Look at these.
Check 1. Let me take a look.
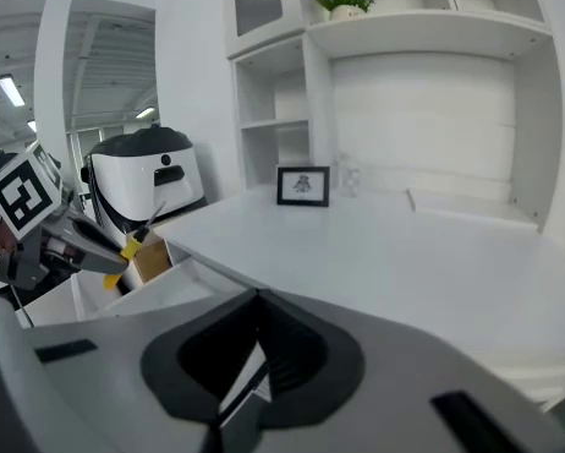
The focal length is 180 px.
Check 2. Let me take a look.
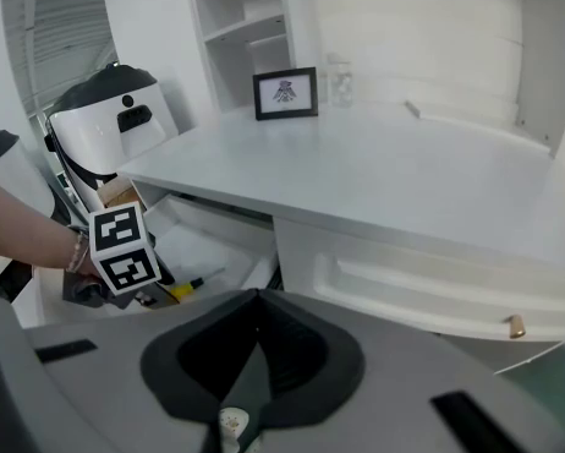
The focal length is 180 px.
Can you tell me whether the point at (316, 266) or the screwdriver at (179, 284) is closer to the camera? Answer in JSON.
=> {"value": "point at (316, 266)"}
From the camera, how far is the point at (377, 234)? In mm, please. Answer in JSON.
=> {"value_mm": 126}
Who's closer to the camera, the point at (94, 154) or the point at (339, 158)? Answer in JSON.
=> {"value": "point at (339, 158)"}
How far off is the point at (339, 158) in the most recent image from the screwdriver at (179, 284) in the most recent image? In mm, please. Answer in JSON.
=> {"value_mm": 359}
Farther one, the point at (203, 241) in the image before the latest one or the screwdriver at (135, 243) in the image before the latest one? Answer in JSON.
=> {"value": "point at (203, 241) in the image before the latest one"}
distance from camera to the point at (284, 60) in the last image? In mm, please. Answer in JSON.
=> {"value_mm": 499}
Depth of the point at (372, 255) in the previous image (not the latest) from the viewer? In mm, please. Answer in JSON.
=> {"value_mm": 296}
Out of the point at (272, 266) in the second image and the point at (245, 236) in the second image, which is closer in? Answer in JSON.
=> {"value": "point at (272, 266) in the second image"}
